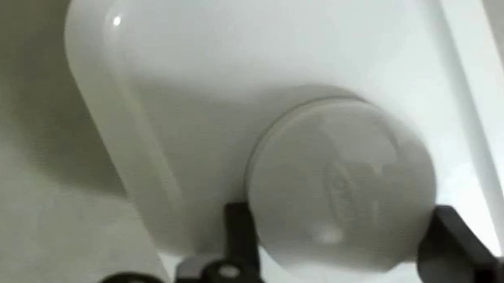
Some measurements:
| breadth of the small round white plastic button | 5.1 cm |
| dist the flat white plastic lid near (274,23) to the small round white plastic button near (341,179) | 4.4 cm |
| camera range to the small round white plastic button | 15.9 cm |
